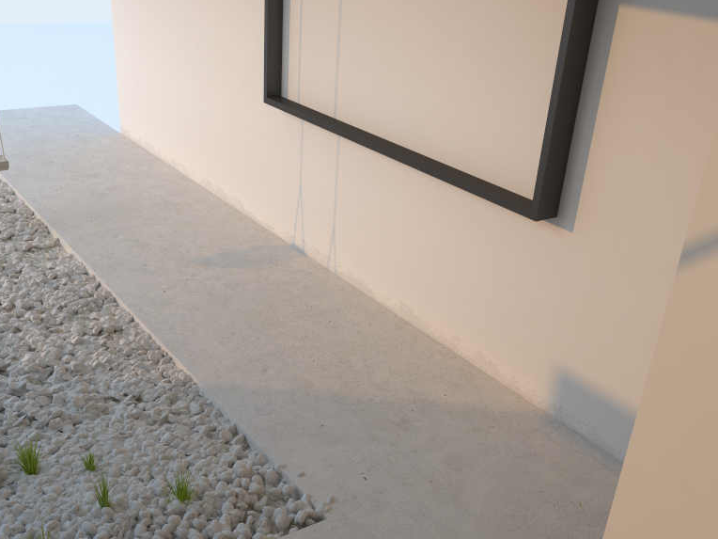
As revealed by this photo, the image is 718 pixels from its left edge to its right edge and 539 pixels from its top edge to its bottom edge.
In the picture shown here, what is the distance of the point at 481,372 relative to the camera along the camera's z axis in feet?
11.4

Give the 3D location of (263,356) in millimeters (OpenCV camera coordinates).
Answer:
(-402, 368, 3473)

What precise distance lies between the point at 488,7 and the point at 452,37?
0.70 feet

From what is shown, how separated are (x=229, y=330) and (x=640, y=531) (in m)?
2.21

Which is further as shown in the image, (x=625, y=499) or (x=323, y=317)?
(x=323, y=317)

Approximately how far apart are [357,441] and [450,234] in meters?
1.02

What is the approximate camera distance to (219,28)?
4888mm

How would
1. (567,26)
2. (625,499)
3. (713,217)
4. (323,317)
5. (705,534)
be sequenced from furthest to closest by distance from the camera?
(323,317)
(567,26)
(625,499)
(705,534)
(713,217)

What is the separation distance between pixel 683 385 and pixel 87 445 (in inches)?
79.8

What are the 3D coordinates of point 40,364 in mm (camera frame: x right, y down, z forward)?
(-1285, 381, 3295)

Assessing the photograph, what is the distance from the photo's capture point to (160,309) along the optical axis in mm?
3822

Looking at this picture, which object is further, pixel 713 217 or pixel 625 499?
pixel 625 499

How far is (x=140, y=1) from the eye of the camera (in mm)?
5756

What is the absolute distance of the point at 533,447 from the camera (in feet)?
9.81

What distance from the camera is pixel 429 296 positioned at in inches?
146

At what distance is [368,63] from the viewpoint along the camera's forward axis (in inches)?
148

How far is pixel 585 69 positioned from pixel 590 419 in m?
1.22

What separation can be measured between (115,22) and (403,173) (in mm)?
3469

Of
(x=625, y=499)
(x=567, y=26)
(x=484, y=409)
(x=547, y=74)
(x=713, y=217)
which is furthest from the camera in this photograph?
(x=484, y=409)

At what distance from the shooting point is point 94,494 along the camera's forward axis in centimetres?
258

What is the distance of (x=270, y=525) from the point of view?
2543 millimetres

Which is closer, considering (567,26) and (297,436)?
(567,26)

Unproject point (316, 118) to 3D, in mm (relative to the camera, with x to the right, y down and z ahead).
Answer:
(-204, -710, 4027)
